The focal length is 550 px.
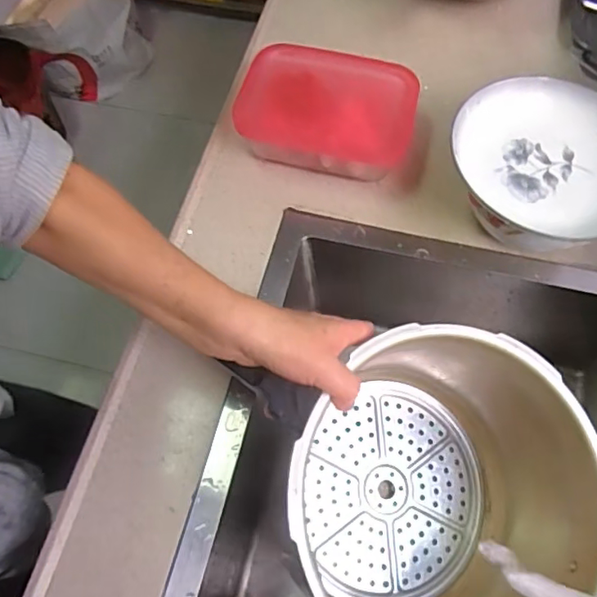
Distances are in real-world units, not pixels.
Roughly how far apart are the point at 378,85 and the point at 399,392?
0.316m

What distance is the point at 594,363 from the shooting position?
0.619 metres

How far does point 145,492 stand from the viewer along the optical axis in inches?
18.14

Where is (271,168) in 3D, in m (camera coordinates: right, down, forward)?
(-0.028, -0.138, 0.586)

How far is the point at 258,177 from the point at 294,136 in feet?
0.218

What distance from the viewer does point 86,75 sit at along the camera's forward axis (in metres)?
1.494

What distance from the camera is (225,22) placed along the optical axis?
1.685m

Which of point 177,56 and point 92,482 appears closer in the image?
point 92,482

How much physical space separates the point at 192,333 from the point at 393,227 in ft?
0.864

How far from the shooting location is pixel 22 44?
1.371m

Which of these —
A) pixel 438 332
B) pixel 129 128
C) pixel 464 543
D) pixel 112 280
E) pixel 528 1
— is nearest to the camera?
pixel 112 280

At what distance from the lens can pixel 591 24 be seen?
0.653 meters

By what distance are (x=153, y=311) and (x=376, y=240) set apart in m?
0.260

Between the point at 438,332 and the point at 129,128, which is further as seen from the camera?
the point at 129,128

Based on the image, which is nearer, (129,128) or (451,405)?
(451,405)

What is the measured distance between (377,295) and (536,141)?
22.7cm

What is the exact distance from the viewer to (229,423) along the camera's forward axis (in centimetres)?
47.7

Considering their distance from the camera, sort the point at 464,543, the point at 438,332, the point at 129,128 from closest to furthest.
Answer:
1. the point at 438,332
2. the point at 464,543
3. the point at 129,128

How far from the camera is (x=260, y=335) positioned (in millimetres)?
362

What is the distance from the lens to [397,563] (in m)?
0.523

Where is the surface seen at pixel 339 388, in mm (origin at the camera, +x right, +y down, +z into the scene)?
(30, 64, 388)

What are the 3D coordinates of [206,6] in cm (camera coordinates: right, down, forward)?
(-27.5, -88.2, 166.5)

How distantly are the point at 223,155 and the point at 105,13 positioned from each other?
112.7 cm
